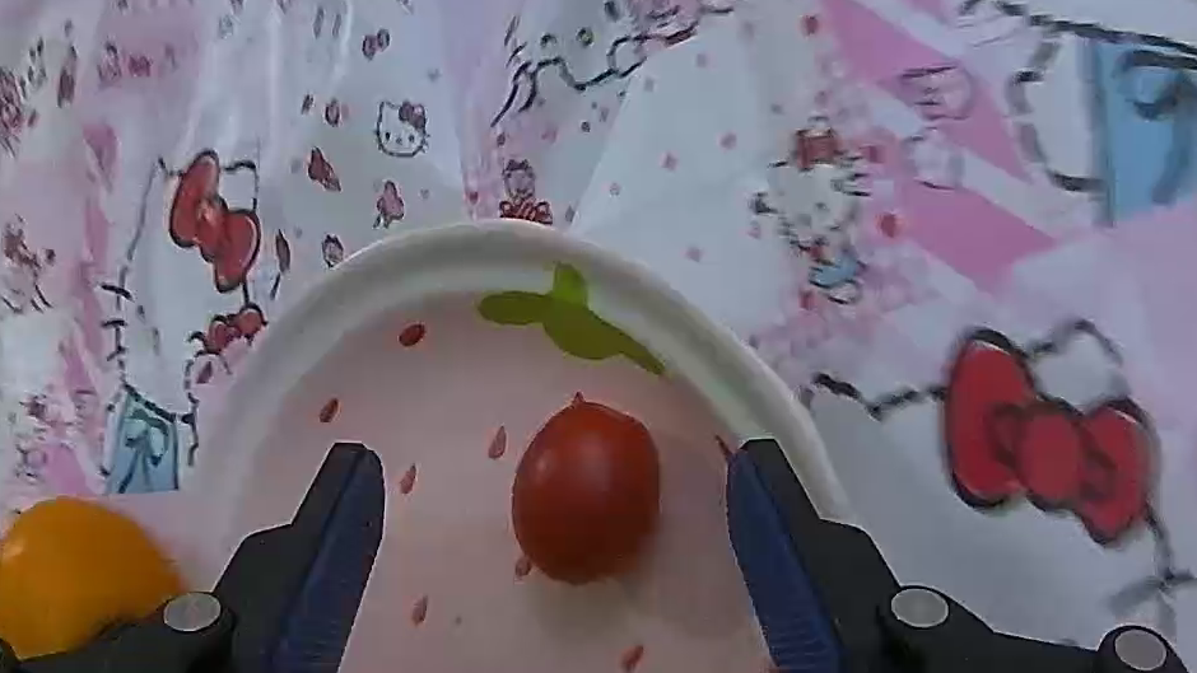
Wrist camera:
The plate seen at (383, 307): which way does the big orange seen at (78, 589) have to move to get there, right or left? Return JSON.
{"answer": "right"}
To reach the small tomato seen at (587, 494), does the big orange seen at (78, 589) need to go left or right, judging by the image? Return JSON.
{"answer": "right"}
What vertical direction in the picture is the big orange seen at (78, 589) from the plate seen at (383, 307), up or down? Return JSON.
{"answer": "down"}
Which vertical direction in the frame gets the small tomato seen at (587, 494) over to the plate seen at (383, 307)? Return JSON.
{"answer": "up"}
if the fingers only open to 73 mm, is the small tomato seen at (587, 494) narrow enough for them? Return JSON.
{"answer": true}
